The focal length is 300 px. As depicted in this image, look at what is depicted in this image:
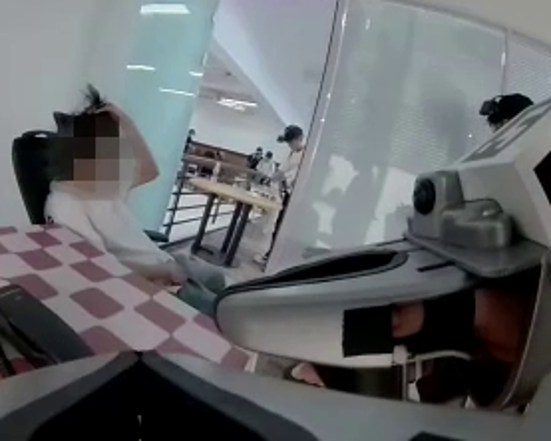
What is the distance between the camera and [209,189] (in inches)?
108.80

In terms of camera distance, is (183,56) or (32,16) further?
(183,56)

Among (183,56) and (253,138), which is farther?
(253,138)

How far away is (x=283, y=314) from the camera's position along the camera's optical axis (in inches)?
4.75

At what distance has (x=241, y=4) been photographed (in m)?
2.200

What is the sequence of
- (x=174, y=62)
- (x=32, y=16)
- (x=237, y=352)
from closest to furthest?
(x=237, y=352)
(x=32, y=16)
(x=174, y=62)

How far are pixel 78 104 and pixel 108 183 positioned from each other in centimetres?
61.7

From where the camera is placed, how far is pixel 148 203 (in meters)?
1.947

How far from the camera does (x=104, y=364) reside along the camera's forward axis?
8.1cm

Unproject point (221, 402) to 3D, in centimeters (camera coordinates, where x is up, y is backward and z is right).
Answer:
(-4.6, -7.1, -1.0)

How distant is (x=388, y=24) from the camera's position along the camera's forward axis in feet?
6.154

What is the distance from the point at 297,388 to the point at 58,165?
944 mm

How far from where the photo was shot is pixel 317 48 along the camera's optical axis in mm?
2464

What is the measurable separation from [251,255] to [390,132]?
2185 millimetres

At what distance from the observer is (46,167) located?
713mm

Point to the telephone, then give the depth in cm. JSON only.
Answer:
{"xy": [26, 324], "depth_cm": 24.6}

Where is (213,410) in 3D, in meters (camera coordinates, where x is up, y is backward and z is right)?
(-0.047, -0.068, -0.012)

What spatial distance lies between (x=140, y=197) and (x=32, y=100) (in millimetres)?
999
